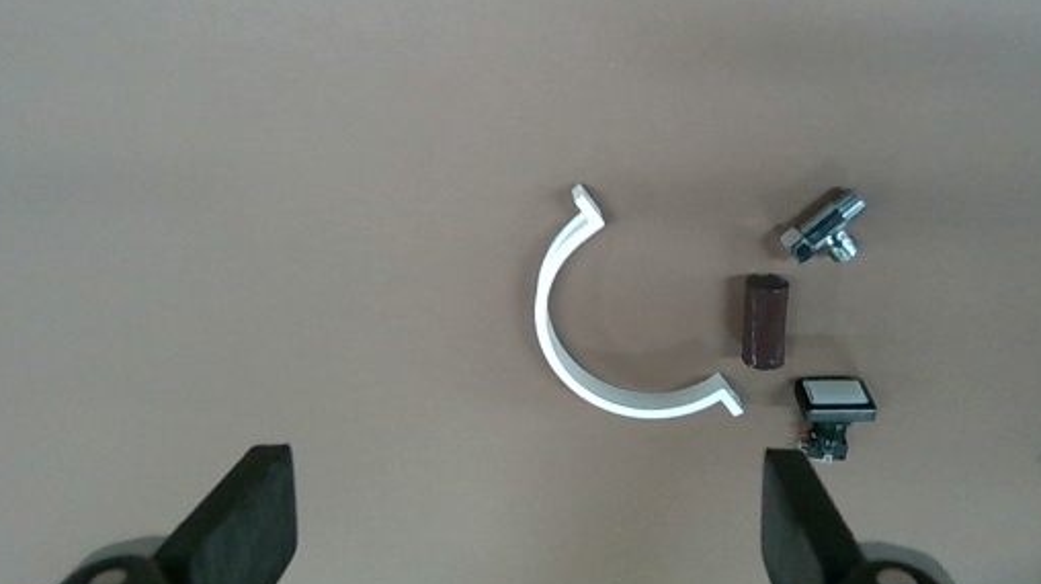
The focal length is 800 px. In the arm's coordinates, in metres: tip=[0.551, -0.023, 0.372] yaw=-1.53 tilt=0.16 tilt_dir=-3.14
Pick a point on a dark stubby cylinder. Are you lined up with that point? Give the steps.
Dark stubby cylinder: pixel (765, 287)
Where the gripper would land: (565, 148)
Offset right in the image ≈ 0.134 m
Offset up in the image ≈ -0.098 m
Image right, in the arm's axes = (cos(yaw), sin(yaw)) = (cos(-1.53), sin(-1.53)) = (0.041, -0.999)
Image up, in the arm's axes = (-sin(yaw), cos(yaw)) = (0.999, 0.041)
Move = offset right * image right + offset up * image up = 0.134 * (0.041, -0.999) + (-0.098) * (0.999, 0.041) = (-0.092, -0.138) m
Goal = tip + move = (0.551, -0.023) + (-0.092, -0.138) = (0.459, -0.161) m
Distance to move = sqrt((-0.092)^2 + (-0.138)^2) = 0.166 m
Lined up (within 0.02 m)? 0.166 >= 0.02, so no
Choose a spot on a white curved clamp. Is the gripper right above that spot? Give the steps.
White curved clamp: pixel (716, 390)
Where the gripper would land: (565, 148)
Offset right in the image ≈ 0.103 m
Offset up in the image ≈ -0.176 m
Image right, in the arm's axes = (cos(yaw), sin(yaw)) = (cos(-1.53), sin(-1.53)) = (0.041, -0.999)
Image up, in the arm's axes = (-sin(yaw), cos(yaw)) = (0.999, 0.041)
Move = offset right * image right + offset up * image up = 0.103 * (0.041, -0.999) + (-0.176) * (0.999, 0.041) = (-0.172, -0.110) m
Goal = tip + move = (0.551, -0.023) + (-0.172, -0.110) = (0.379, -0.133) m
Distance to move = sqrt((-0.172)^2 + (-0.110)^2) = 0.204 m
Lined up (within 0.02 m)? 0.204 >= 0.02, so no
